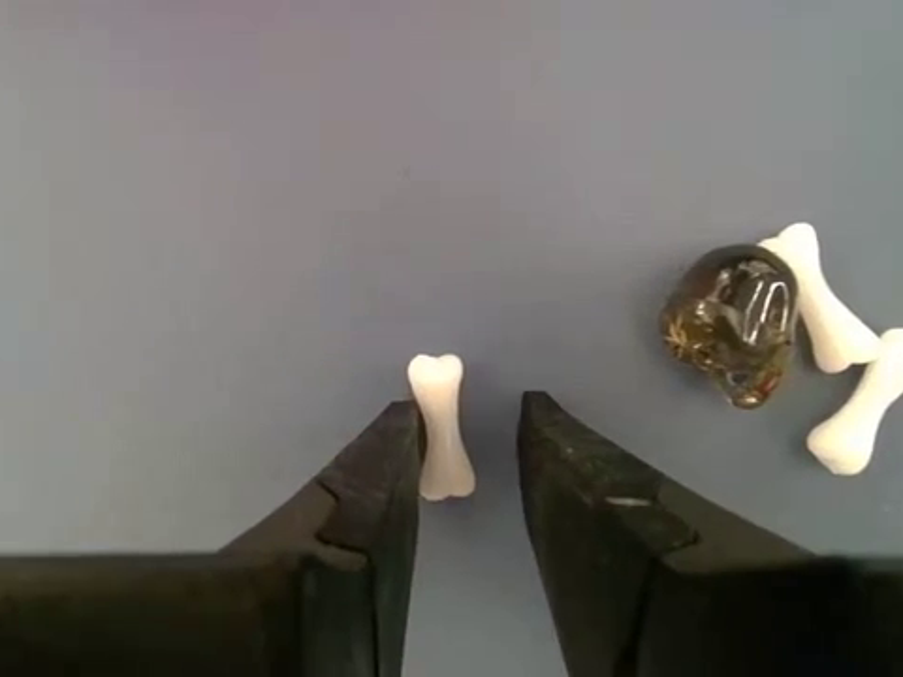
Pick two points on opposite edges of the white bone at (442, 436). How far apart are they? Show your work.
True size ≈ 2.4 cm
Opposite edges: (433, 356), (449, 496)
Size in the image = √((449 - 433)² + (496 - 356)²) = 141 px
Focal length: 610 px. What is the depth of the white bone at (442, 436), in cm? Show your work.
Distance = focal length × true size / size in the image = 610 × 2.4 / 141 = 10.4 cm
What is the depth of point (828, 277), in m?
0.099
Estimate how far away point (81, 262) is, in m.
0.114
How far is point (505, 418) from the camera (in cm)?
10.5
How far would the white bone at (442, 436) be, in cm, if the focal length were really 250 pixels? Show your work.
Distance = focal length × true size / size in the image = 250 × 2.4 / 141 = 4.3 cm
